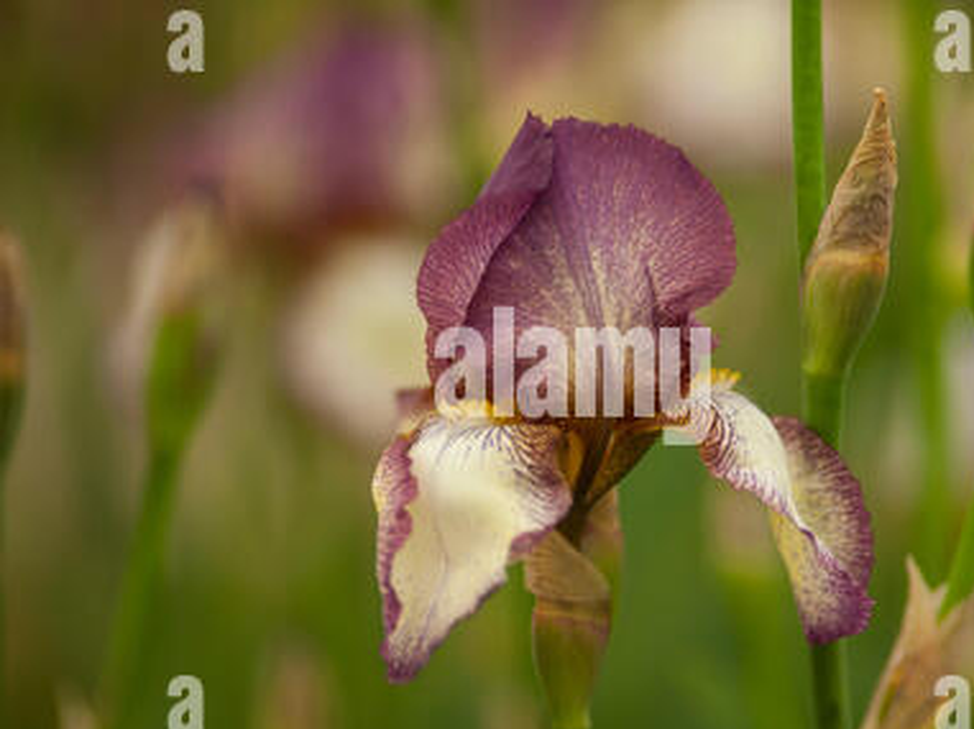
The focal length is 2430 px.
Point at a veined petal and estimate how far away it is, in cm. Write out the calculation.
Position in the image: (458, 523)
Opposite edges: (389, 676), (510, 425)
Apparent span = √((510 − 389)² + (676 − 425)²) = 279 px
Physical span ≈ 4.6 cm
Depth = focal length × physical span ÷ apparent span = 2430 × 4.6 ÷ 279 = 40.1 cm
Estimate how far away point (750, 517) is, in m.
0.64
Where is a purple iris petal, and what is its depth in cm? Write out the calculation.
Position in the image: (581, 236)
Opposite edges: (423, 269), (724, 208)
Apparent span = √((724 − 423)² + (269 − 208)²) = 307 px
Physical span ≈ 5.5 cm
Depth = focal length × physical span ÷ apparent span = 2430 × 5.5 ÷ 307 = 43.5 cm
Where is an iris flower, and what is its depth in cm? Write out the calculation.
Position in the image: (558, 469)
Opposite edges: (573, 546), (589, 126)
Apparent span = √((589 − 573)² + (546 − 126)²) = 420 px
Physical span ≈ 7.3 cm
Depth = focal length × physical span ÷ apparent span = 2430 × 7.3 ÷ 420 = 42.2 cm
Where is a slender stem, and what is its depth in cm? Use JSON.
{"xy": [834, 650], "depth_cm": 44.5}
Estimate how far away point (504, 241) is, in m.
0.43
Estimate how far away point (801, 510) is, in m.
0.42
